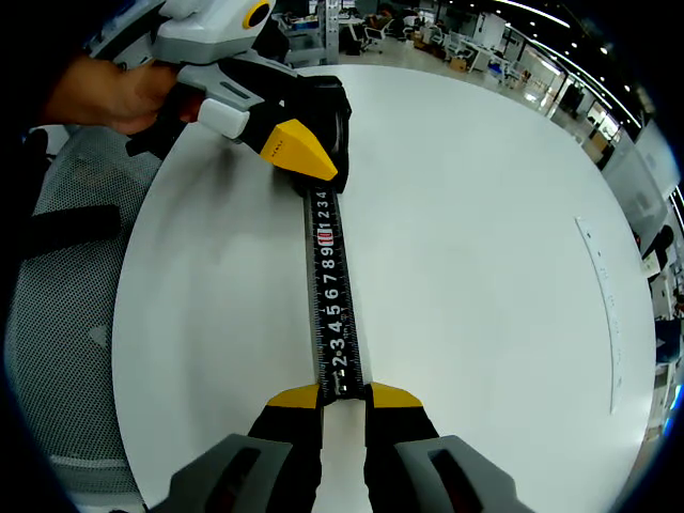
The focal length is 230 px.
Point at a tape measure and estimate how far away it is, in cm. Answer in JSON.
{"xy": [333, 326], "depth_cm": 11.9}
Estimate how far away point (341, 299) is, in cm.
12.5
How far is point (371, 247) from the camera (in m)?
0.16
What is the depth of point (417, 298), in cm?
14.8
